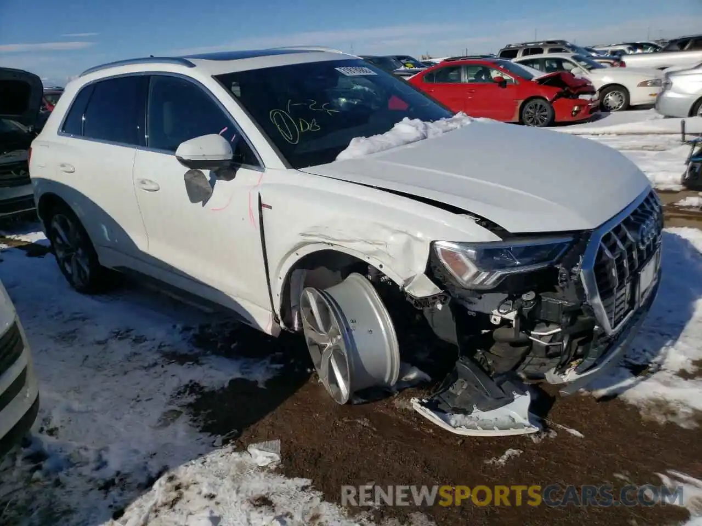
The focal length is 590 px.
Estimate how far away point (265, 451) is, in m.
2.916
